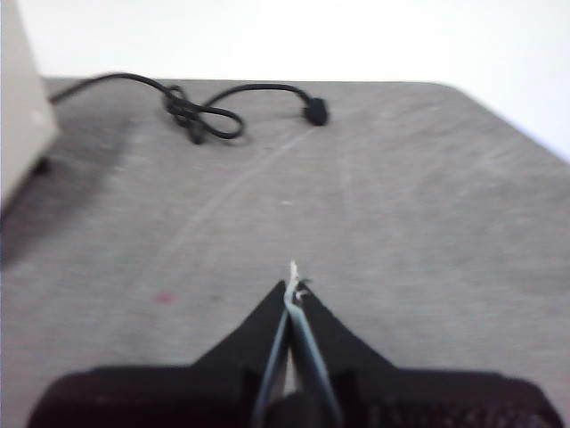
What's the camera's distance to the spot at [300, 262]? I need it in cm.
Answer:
31.6 cm.
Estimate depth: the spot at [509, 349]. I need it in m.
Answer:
0.255 m.
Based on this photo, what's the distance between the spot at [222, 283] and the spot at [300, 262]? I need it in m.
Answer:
0.063 m.
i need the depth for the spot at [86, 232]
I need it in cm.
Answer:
33.5 cm.
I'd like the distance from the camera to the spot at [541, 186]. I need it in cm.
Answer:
43.7 cm.
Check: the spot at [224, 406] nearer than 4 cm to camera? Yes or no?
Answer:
No.
